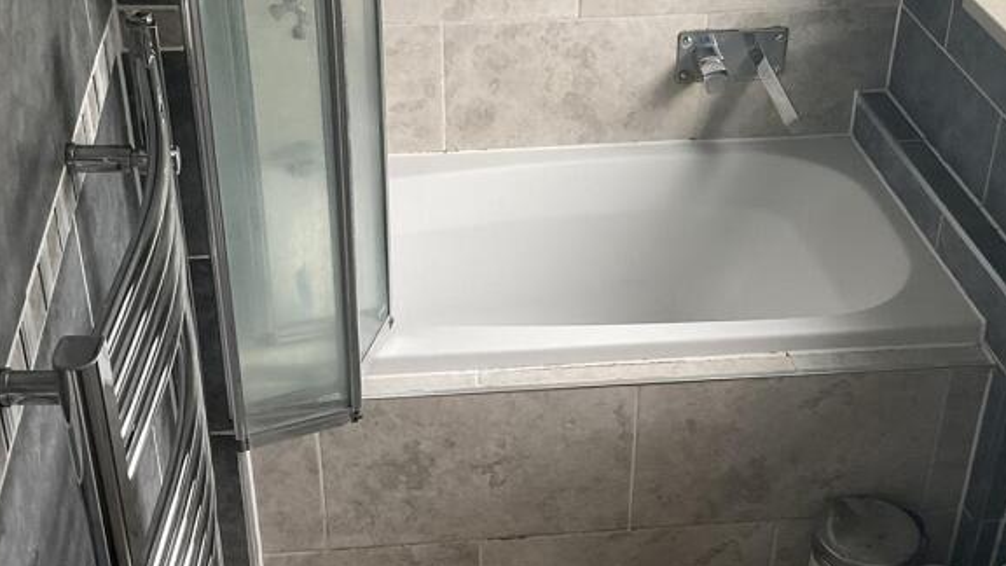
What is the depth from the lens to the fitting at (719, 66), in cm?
278.4
